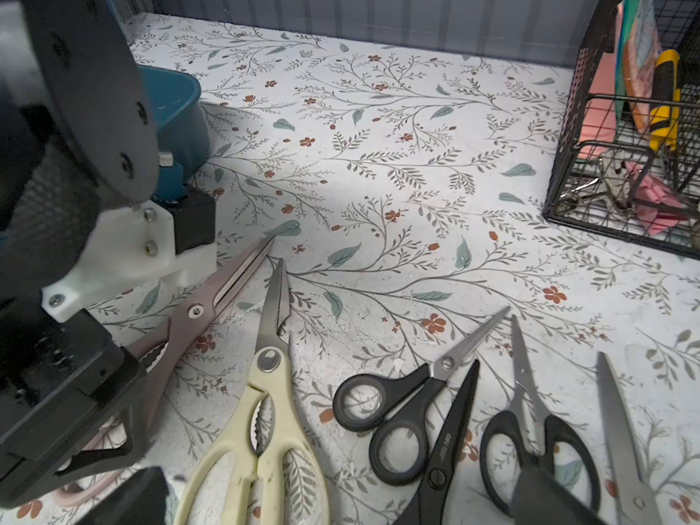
Can you tell how far the point at (695, 92) is from the camera?

Approximately 41.3 cm.

Estimate, in the real 3D scene, the distance from the point at (306, 367) to the point at (424, 233).

About 14.5 cm.

How much is the distance from the point at (423, 331) to the point at (286, 39)?

Somewhere around 51.2 cm.

From the camera, how far is the point at (286, 39)?

Approximately 58.1 cm.

